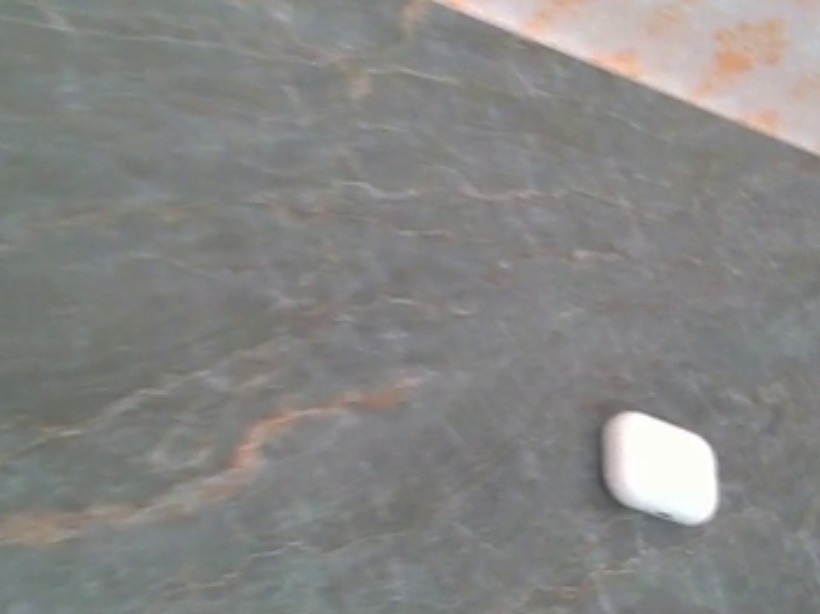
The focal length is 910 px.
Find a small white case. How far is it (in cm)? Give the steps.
Position in the image: (659, 465)
Endpoints: (646, 510), (674, 424)
Apparent size = √((674 - 646)² + (510 - 424)²) = 90 px
True size ≈ 4.2 cm
Depth = focal length · true size / apparent size = 910 · 4.2 / 90 = 42.5 cm
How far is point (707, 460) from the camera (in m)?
0.417
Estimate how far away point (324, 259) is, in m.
0.378
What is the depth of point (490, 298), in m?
0.419
